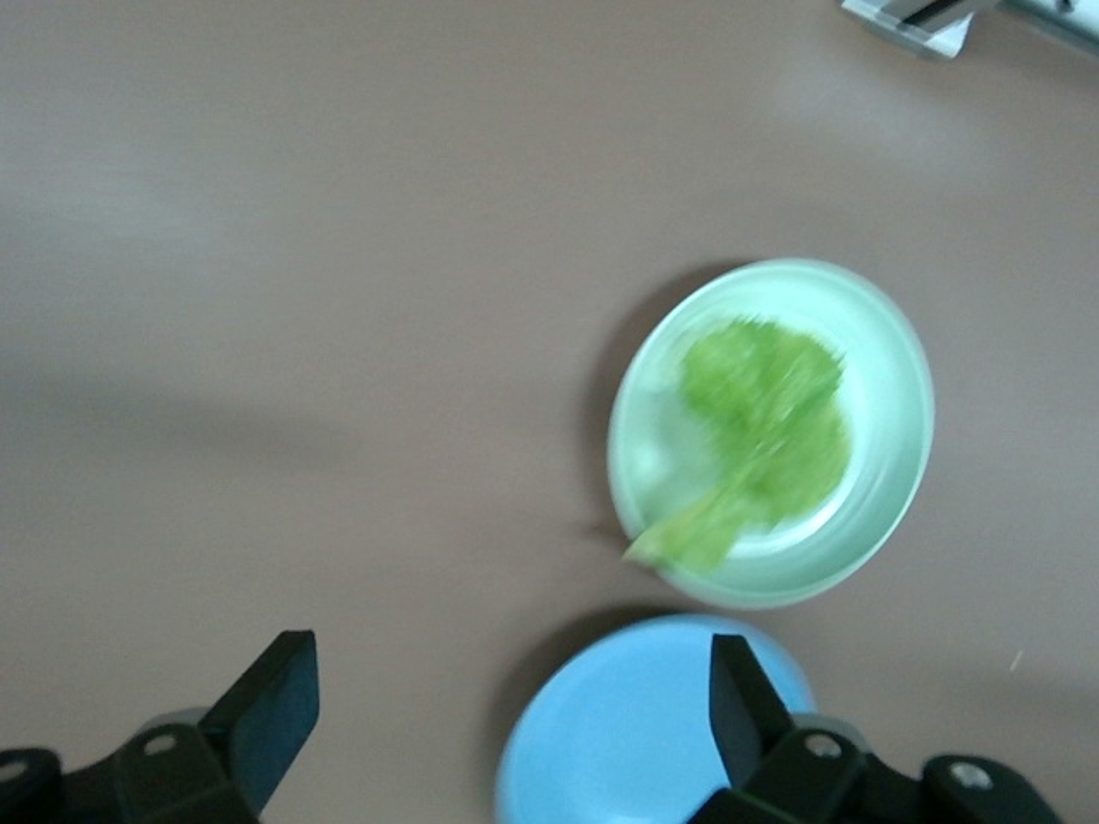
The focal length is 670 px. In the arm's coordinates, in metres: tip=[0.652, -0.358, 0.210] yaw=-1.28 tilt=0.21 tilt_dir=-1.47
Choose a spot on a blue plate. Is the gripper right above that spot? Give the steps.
Blue plate: at (612, 745)
Going straight down, the gripper lands at: (460, 486)
Gap right in the picture ≈ 0.084 m
Gap up in the picture ≈ -0.165 m
Picture right, in the arm's axes = (cos(yaw), sin(yaw)) = (cos(-1.28), sin(-1.28)) = (0.287, -0.958)
Picture up, in the arm's axes = (-sin(yaw), cos(yaw)) = (0.958, 0.287)
Move = gap right × picture right + gap up × picture up = 0.084 × (0.287, -0.958) + (-0.165) × (0.958, 0.287) = (-0.134, -0.128) m
Goal = tip + move = (0.652, -0.358) + (-0.134, -0.128) = (0.518, -0.486) m
Length of the move = √((-0.134)² + (-0.128)²) = 0.185 m
Lined up (within 0.02 m)? 0.185 ≥ 0.02, so no
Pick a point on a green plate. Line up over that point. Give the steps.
Green plate: at (661, 464)
Going straight down, the gripper lands at: (460, 486)
Gap right in the picture ≈ 0.112 m
Gap up in the picture ≈ 0.009 m
Picture right, in the arm's axes = (cos(yaw), sin(yaw)) = (cos(-1.28), sin(-1.28)) = (0.287, -0.958)
Picture up, in the arm's axes = (-sin(yaw), cos(yaw)) = (0.958, 0.287)
Move = gap right × picture right + gap up × picture up = 0.112 × (0.287, -0.958) + 0.009 × (0.958, 0.287) = (0.041, -0.105) m
Goal = tip + move = (0.652, -0.358) + (0.041, -0.105) = (0.693, -0.463) m
Length of the move = √(0.041² + (-0.105)²) = 0.113 m
Lined up already (within 0.02 m)? 0.113 ≥ 0.02, so no
